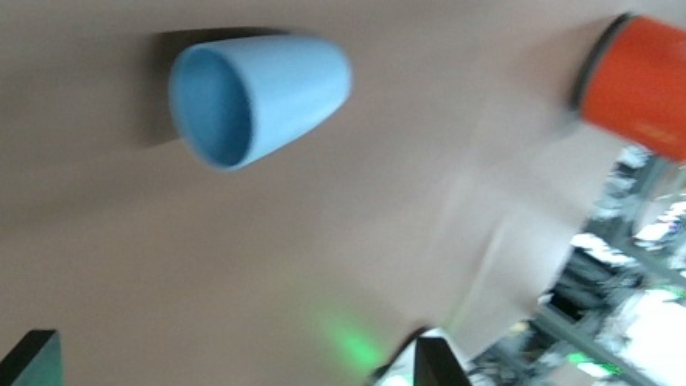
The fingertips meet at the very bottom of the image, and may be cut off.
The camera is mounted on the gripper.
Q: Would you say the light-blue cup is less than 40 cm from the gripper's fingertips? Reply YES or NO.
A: YES
